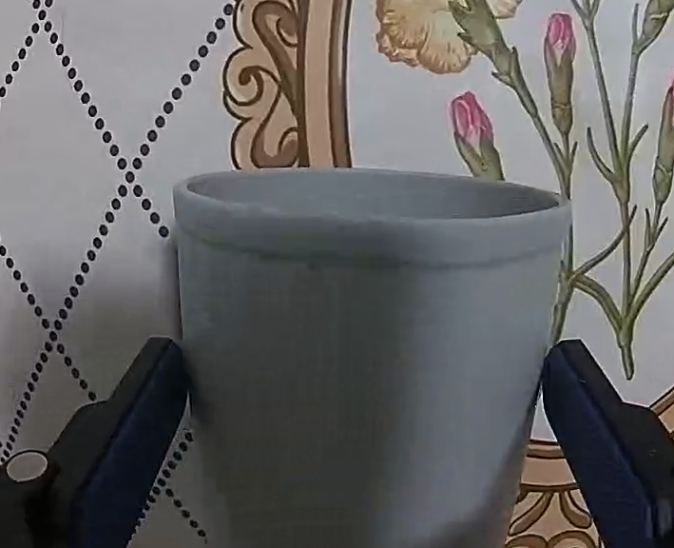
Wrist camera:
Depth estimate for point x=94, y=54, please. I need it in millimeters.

Its depth is about 161 millimeters.

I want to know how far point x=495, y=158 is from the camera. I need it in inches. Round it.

Looks like 6 inches.

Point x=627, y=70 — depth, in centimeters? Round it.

That's 15 centimeters.

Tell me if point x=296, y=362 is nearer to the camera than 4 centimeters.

nope

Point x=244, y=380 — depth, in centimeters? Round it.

I'd say 10 centimeters.

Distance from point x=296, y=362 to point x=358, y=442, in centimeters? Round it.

2 centimeters or so.

